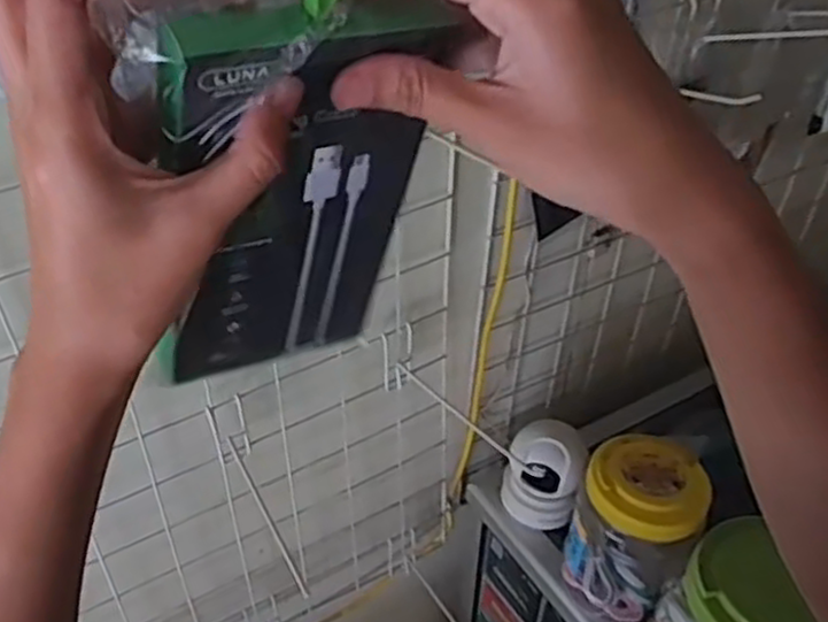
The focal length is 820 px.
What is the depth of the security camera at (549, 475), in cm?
80.7
